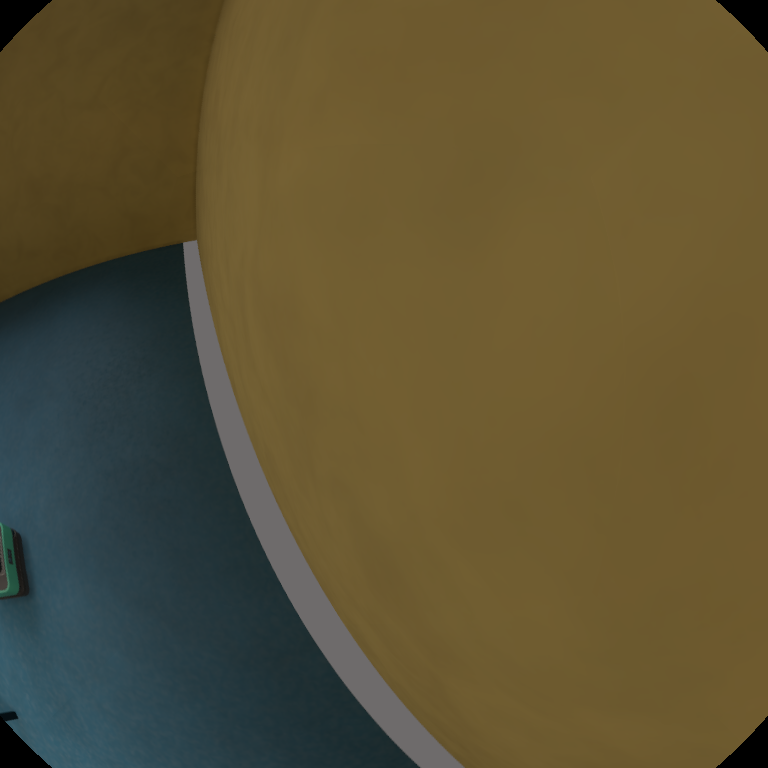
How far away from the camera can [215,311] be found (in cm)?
203.5

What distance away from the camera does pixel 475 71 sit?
0.12m

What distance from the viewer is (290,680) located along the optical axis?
1.04m

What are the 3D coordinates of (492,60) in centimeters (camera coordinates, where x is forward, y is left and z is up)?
(11.2, -7.2, 21.6)

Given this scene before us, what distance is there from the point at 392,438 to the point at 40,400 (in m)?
3.09

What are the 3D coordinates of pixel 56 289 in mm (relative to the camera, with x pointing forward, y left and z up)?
(2071, 4049, 1168)

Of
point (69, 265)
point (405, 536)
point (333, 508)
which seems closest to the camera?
point (405, 536)

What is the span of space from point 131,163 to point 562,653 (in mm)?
4507

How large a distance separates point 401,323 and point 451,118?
184mm

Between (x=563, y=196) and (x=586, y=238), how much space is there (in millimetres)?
27

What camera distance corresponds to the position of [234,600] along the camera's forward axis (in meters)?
1.26

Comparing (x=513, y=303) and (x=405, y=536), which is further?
(x=405, y=536)

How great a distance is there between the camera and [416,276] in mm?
244

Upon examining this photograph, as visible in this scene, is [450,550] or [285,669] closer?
[450,550]

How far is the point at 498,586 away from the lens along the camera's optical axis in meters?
0.25

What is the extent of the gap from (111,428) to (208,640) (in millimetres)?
1574

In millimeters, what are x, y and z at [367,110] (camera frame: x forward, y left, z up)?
(220, 17, 275)

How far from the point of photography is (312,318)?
44.9cm

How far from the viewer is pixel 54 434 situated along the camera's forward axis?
1.33m

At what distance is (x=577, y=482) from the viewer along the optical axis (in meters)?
0.17

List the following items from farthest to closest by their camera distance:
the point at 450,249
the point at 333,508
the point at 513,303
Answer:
1. the point at 333,508
2. the point at 450,249
3. the point at 513,303

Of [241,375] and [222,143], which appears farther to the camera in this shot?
[241,375]

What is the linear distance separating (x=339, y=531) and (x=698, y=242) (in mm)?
767
